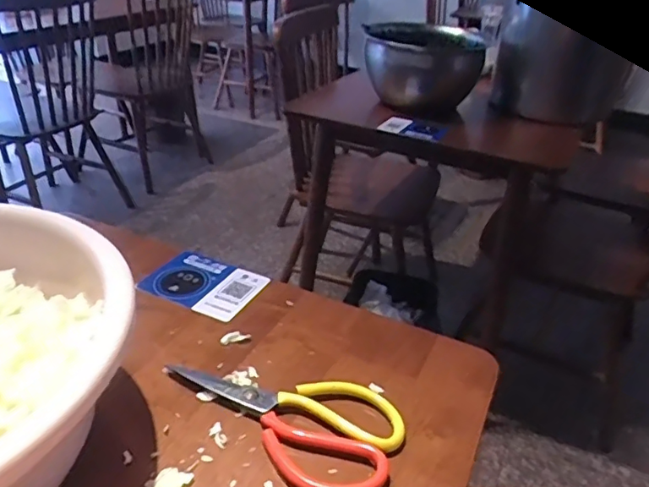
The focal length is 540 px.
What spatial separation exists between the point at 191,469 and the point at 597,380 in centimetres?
130.3

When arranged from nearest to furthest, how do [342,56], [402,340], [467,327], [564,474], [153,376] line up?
[153,376]
[402,340]
[564,474]
[467,327]
[342,56]

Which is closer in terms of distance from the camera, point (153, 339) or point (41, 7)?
point (153, 339)

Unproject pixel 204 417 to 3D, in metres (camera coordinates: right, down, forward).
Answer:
(-0.101, 0.146, 0.455)

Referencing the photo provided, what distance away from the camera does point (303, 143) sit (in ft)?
4.83

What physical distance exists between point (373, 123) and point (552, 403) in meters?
0.94

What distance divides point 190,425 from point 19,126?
1.84m

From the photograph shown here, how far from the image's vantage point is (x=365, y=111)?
1.45 meters

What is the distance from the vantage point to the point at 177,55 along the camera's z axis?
2719 millimetres

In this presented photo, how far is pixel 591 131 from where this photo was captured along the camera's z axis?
186.0cm

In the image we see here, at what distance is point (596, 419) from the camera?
152.8cm

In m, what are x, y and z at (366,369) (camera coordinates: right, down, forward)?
(0.039, 0.119, 0.508)

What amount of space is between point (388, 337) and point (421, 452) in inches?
5.55

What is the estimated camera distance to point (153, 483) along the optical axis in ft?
1.31

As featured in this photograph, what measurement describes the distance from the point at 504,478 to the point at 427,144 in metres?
0.84

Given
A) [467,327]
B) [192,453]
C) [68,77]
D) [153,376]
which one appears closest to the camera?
[192,453]

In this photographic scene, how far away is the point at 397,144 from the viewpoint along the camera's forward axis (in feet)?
3.76

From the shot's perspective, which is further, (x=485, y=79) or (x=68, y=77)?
(x=68, y=77)

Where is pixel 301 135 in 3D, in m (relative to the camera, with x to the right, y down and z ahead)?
(-0.063, -0.291, 1.460)

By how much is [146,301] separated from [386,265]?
1832mm

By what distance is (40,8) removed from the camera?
178.5cm

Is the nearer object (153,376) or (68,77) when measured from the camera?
(153,376)

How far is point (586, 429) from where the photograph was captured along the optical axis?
1561mm
